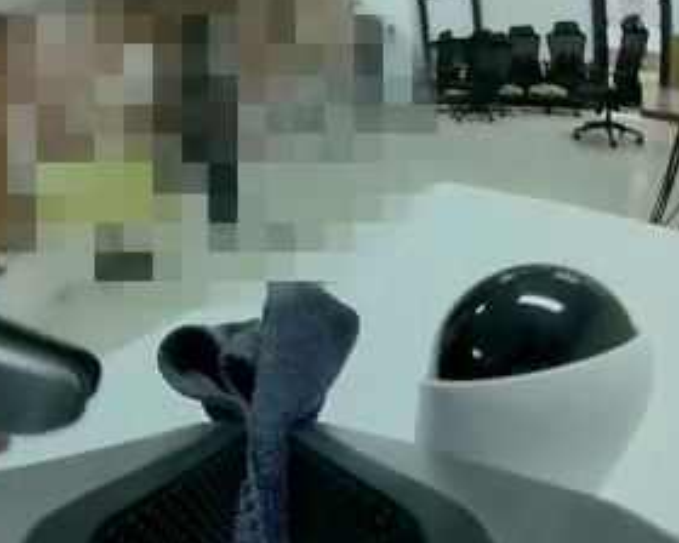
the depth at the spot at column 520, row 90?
4.23 m.
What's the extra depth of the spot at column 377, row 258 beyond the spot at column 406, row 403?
0.15 m.
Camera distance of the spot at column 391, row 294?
0.30 m.
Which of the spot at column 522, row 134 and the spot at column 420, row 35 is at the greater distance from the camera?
The spot at column 420, row 35.
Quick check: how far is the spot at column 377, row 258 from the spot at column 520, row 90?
5.01 m.
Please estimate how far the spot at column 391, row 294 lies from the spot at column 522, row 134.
3.78 m.
